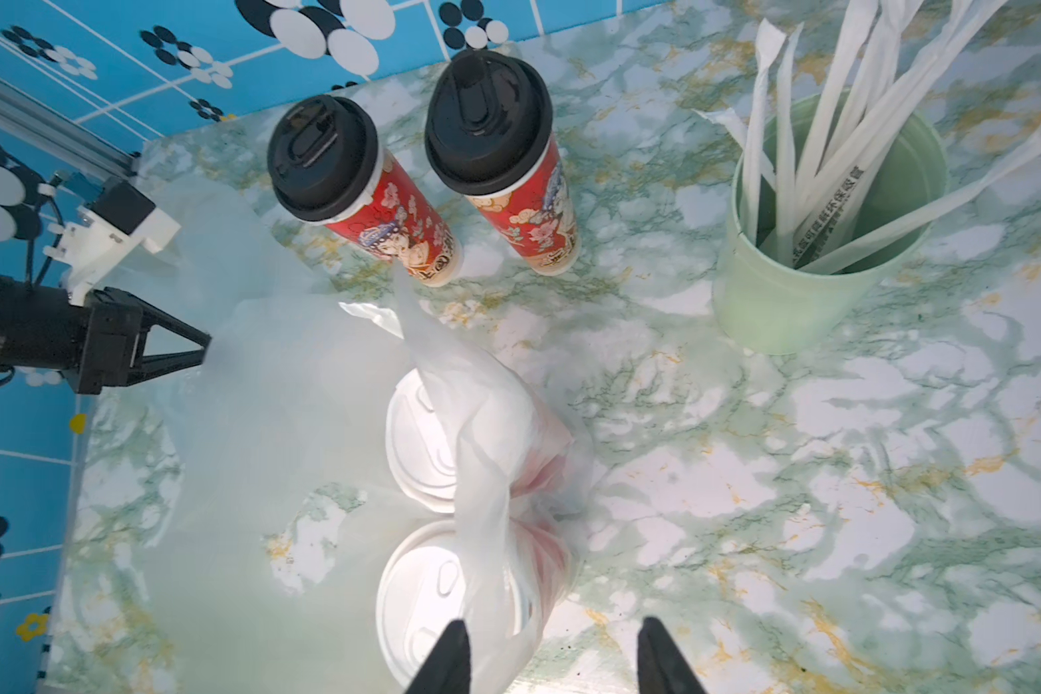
Q1. Does the black lid located at [490, 112] fit in 150 mm of space side to side?
A1. Yes.

Q2. So how far away from us is the black lid located at [490, 112] in this picture? In mm, please.
A2. 279

